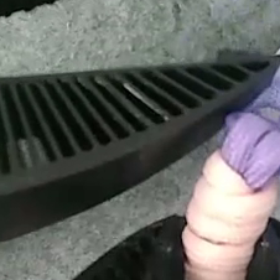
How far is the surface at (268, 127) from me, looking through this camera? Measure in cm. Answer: 10.6 centimetres
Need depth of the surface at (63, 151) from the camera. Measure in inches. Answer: 4.2 inches
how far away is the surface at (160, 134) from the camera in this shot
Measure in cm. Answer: 10.8 centimetres
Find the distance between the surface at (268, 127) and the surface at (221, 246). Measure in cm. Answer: 2.5 centimetres
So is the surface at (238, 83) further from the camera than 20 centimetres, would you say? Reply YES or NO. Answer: NO
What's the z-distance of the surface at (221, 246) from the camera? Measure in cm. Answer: 10.9 centimetres
